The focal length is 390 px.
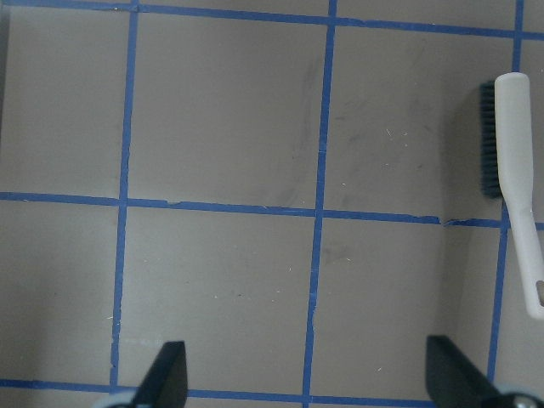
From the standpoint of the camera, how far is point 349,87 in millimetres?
484

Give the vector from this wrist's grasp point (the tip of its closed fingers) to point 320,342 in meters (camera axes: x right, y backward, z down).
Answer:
(0.047, -0.338, 0.115)

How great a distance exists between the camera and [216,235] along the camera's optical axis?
0.490m

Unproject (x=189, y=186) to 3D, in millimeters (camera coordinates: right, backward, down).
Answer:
(-102, -486, -23)

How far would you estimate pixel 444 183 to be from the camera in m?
0.492

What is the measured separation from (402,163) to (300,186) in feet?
0.426

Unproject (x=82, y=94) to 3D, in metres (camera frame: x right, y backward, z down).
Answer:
(-0.232, -0.478, -0.135)

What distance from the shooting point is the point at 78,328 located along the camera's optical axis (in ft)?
1.615

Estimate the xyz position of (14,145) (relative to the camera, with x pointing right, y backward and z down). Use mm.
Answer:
(-315, -480, -73)

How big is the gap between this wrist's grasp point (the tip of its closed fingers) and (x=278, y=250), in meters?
0.332

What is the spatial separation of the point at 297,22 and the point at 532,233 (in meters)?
0.361

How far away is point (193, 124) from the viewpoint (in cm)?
48.2

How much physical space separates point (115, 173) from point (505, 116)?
459mm

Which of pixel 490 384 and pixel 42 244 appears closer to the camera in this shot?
pixel 490 384

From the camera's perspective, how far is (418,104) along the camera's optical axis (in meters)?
0.486

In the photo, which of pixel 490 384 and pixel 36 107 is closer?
pixel 490 384

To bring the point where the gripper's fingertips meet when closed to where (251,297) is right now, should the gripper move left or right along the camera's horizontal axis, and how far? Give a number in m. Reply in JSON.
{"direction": "left", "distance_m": 0.040}

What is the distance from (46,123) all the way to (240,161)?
24.1 centimetres

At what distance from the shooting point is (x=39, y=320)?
0.491 meters

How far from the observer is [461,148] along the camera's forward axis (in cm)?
49.0

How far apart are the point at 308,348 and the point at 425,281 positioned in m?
0.171

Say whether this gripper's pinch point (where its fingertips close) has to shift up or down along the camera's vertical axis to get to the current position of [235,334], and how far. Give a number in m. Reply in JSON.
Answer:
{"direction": "down", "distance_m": 0.104}

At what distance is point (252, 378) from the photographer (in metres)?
0.499

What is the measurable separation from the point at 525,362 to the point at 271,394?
32.9 cm
